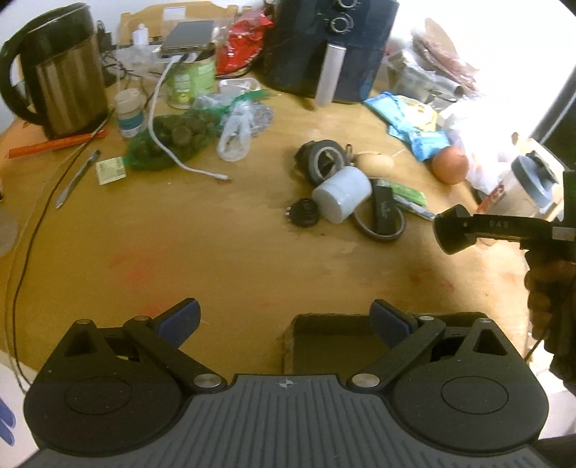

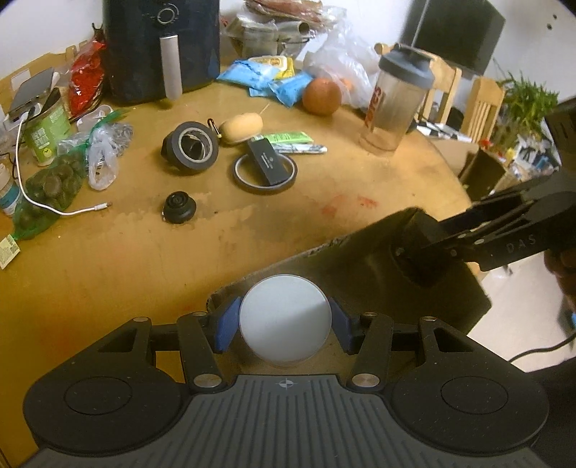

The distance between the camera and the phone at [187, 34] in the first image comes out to 328 millimeters.
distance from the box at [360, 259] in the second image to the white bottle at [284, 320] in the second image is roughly 175 millimeters
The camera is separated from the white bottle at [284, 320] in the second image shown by 137 millimeters.
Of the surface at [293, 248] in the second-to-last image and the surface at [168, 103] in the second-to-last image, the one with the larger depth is the surface at [168, 103] in the second-to-last image.
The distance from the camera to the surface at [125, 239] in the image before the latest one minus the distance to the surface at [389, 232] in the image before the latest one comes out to -59 millimeters.
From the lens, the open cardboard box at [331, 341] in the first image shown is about 273 millimeters away.
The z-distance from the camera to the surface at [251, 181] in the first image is 375 millimeters.
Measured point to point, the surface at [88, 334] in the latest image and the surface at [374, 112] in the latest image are 496 millimeters apart.
